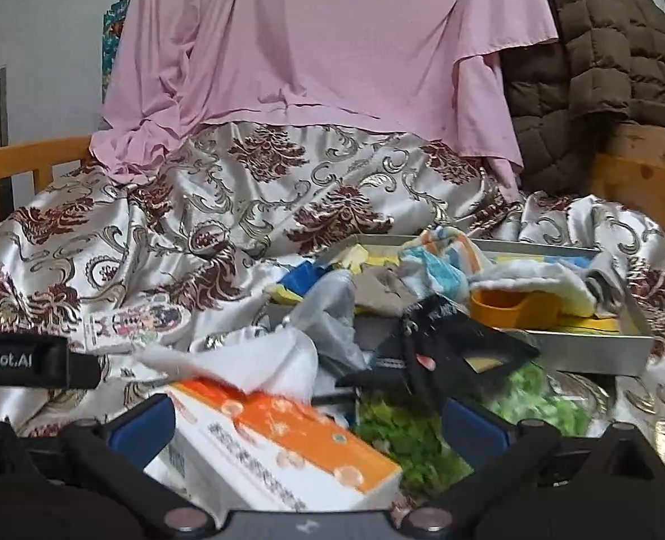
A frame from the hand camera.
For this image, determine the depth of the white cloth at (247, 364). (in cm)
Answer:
23.3cm.
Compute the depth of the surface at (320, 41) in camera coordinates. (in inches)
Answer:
40.1in.
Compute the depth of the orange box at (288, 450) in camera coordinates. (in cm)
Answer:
19.2cm.
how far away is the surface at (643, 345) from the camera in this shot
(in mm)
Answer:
261mm.
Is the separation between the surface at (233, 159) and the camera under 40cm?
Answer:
No.
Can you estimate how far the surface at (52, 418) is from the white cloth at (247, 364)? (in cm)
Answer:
14.0cm.
